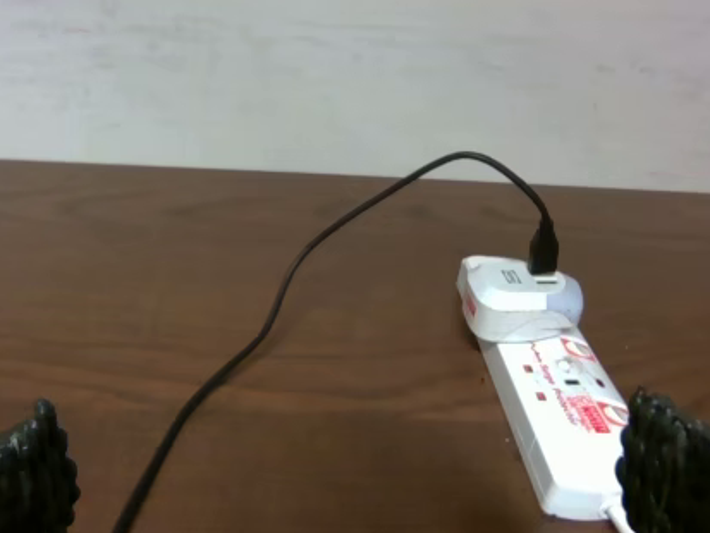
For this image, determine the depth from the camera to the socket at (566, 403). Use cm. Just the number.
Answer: 30.6
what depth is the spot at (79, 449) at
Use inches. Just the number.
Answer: 11.4
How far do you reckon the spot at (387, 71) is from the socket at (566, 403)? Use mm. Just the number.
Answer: 383
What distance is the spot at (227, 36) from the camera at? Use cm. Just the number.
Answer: 53.9
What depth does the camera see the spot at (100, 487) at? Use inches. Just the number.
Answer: 10.7
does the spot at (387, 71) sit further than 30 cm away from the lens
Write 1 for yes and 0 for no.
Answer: 1
